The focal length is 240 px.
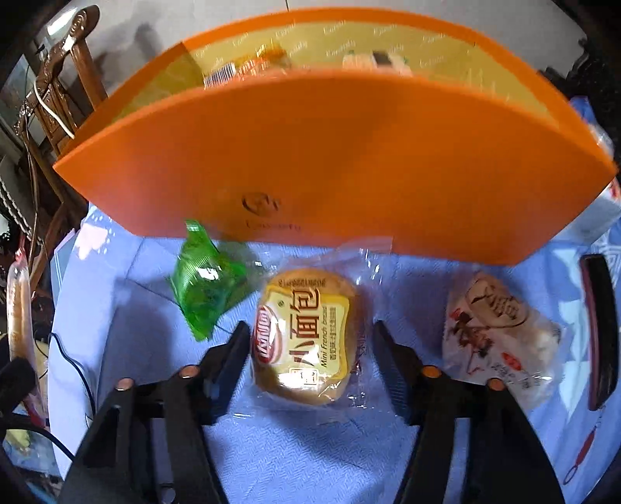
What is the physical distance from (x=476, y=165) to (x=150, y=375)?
0.231m

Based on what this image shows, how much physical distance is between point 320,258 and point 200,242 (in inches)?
3.01

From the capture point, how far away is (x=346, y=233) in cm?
13.1

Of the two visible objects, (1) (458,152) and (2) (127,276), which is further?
(2) (127,276)

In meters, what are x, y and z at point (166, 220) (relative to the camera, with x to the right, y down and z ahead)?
(-0.103, -0.031, 0.146)

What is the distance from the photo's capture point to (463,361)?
9.0 cm

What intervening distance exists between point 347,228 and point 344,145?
2.28 inches

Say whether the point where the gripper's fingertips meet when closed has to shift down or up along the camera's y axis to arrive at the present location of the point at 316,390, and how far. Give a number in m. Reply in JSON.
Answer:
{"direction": "down", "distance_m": 0.021}

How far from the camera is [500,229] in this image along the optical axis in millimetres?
95

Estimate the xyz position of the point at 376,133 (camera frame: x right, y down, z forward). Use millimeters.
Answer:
(20, -41, 65)

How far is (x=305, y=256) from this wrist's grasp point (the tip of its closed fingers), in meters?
0.051

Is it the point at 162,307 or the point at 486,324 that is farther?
the point at 162,307

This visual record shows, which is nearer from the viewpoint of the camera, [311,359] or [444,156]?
[444,156]

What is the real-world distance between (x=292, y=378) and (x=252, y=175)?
91 mm

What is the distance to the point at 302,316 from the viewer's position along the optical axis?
0.107m

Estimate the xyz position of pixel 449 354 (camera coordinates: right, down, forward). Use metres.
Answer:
(0.068, 0.045, 0.098)

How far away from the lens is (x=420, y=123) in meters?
0.057

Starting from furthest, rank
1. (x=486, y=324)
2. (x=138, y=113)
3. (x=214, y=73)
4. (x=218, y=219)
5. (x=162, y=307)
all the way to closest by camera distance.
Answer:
(x=214, y=73)
(x=162, y=307)
(x=218, y=219)
(x=486, y=324)
(x=138, y=113)

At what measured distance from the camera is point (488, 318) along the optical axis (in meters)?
0.094

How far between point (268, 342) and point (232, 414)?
2.76 inches

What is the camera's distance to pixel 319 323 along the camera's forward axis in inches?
4.16

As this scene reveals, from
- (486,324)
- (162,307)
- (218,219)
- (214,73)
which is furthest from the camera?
(214,73)

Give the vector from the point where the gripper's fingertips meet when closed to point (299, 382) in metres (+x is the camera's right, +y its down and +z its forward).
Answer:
(-0.006, 0.017, -0.030)

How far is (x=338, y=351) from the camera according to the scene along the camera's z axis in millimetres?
101

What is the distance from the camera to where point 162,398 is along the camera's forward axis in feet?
0.209

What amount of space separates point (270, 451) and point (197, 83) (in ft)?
1.227

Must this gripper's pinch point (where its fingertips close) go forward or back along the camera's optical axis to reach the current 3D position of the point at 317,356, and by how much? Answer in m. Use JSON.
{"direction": "back", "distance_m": 0.029}
